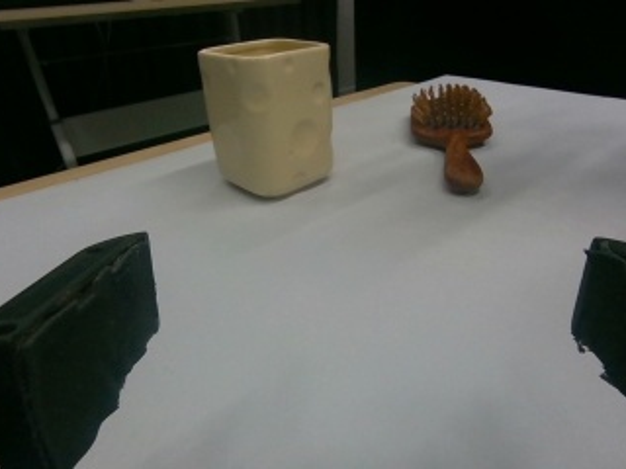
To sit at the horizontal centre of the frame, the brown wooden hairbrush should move left.
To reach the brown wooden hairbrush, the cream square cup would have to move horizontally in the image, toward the right.
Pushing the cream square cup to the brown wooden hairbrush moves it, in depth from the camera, farther
